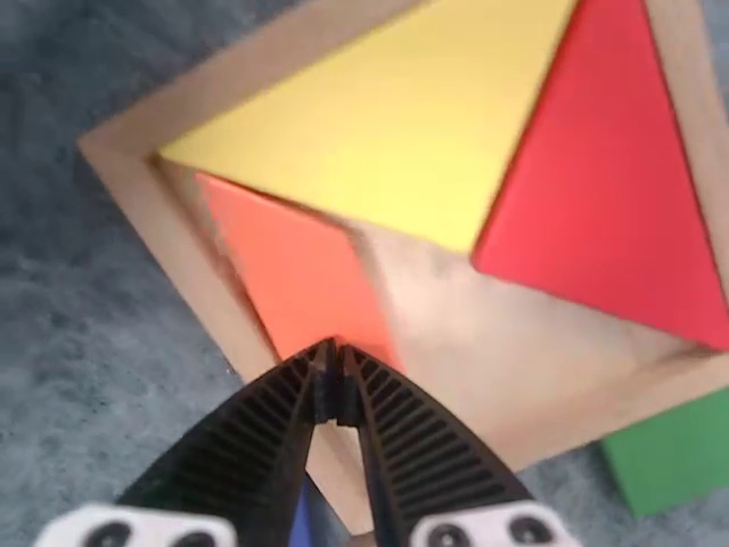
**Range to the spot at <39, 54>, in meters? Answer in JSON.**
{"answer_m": 0.110}

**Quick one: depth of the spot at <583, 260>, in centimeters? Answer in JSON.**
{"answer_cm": 11.9}

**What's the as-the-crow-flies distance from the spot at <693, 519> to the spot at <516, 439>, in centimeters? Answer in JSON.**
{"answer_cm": 7.4}

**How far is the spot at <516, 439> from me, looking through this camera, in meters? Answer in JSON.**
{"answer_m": 0.139}

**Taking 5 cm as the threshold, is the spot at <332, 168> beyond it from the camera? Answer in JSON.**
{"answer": true}

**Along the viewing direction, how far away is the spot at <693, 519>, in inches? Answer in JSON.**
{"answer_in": 6.4}

